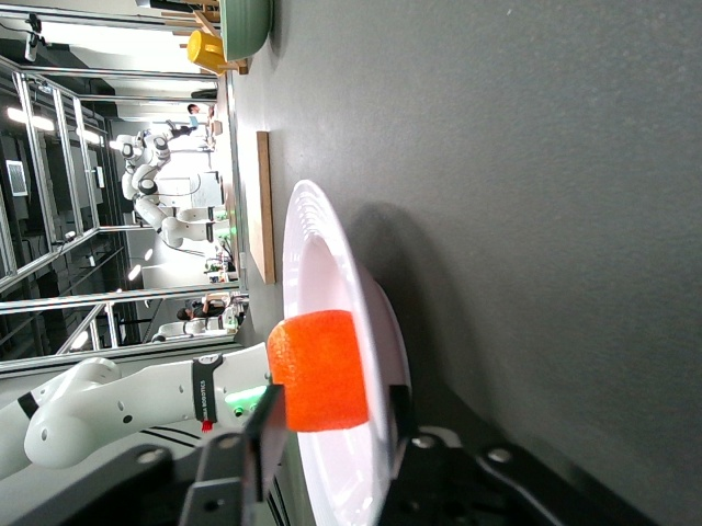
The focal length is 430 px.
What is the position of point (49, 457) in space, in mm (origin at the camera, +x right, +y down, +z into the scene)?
(-472, 299, 652)

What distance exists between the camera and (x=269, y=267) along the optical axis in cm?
68.4

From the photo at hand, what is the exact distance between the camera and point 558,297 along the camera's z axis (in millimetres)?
106

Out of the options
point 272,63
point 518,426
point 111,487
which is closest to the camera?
point 111,487

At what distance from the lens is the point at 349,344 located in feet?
0.677

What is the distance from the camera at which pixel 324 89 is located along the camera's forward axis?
0.303m

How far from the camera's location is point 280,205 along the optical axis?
22.34 inches

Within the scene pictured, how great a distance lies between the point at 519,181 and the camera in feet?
0.383

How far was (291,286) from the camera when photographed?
0.316 m

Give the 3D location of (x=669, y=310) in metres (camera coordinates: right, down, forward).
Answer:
(0.060, 0.009, 0.080)

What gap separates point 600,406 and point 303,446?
25.3cm

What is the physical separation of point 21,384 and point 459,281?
1.547m

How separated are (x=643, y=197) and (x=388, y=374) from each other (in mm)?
113

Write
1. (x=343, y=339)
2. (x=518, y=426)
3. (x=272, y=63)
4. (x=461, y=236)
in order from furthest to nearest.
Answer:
(x=272, y=63) → (x=343, y=339) → (x=461, y=236) → (x=518, y=426)

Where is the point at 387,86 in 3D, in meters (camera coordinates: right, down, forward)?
(0.015, -0.083, 0.195)

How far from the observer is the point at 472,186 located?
138 millimetres

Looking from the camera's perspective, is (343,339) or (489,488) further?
(343,339)

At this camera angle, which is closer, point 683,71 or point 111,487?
point 683,71

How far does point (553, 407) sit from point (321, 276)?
18.8cm

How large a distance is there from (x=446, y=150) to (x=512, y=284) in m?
0.056

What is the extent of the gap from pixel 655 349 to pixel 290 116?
0.417 metres

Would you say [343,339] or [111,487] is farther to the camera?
[343,339]

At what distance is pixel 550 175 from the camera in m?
0.106
